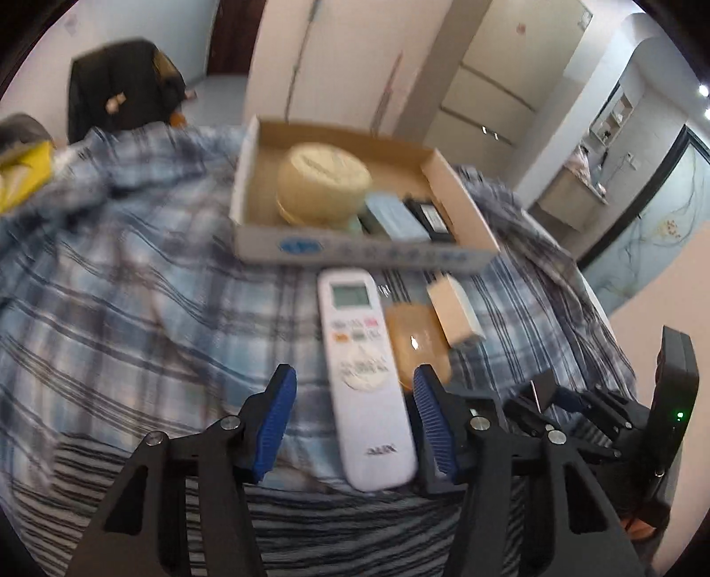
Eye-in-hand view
Q1. What would the coordinates of the white remote be in the camera's reference frame (x right, y down, z forward), in inches?
A1. 0.5, 3.0, 5.2

